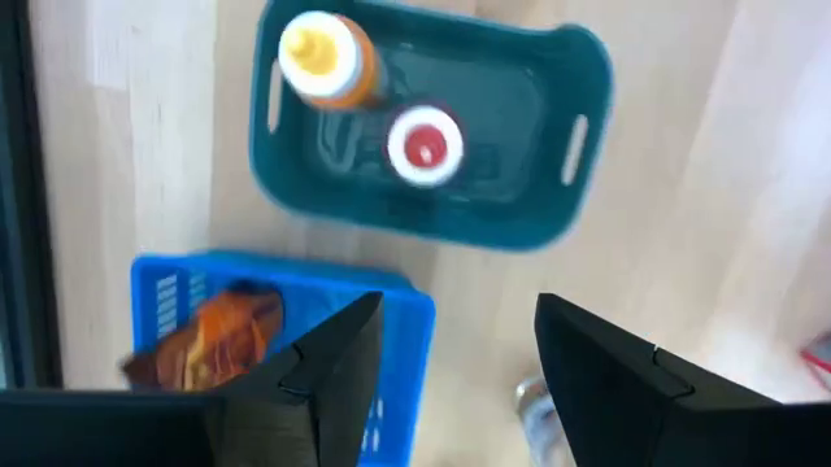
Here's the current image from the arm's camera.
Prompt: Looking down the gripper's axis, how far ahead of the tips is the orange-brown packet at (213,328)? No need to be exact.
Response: approximately 0.07 meters

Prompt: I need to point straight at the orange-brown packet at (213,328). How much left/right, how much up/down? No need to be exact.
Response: left: 0.11 meters and down: 0.05 meters

